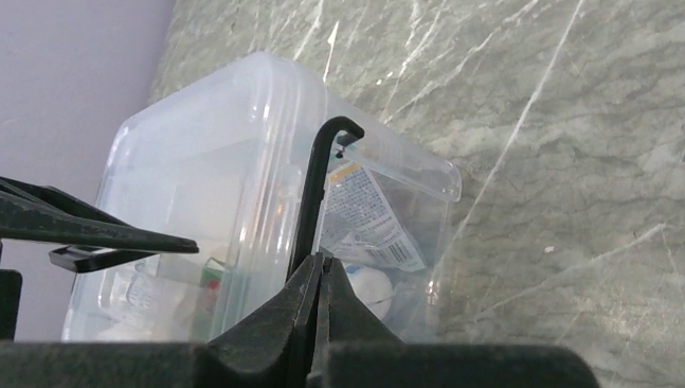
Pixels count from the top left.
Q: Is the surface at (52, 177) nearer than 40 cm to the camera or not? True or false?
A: false
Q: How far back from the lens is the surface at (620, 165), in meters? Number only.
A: 0.201
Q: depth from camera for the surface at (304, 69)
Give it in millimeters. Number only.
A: 185
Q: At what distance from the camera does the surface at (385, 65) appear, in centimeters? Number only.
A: 34.0
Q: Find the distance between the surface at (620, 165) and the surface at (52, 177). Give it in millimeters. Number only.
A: 782
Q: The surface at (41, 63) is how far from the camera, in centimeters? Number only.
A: 71.5
